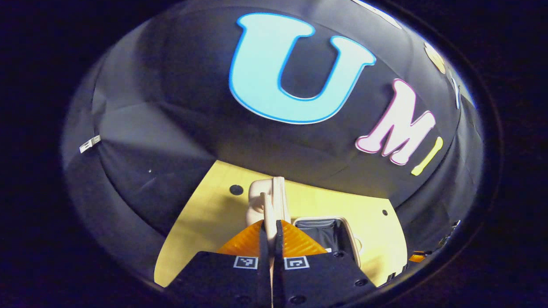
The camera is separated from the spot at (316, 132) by 15.2 inches.
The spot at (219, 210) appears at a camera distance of 14.9 inches.
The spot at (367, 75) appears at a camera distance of 9.9 inches.
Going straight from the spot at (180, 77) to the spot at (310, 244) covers 17.3 inches.
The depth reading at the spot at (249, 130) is 15.6 inches.
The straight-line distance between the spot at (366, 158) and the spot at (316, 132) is 9.7 inches.
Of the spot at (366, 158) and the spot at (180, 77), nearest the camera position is the spot at (180, 77).
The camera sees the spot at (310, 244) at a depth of 3.1 inches.
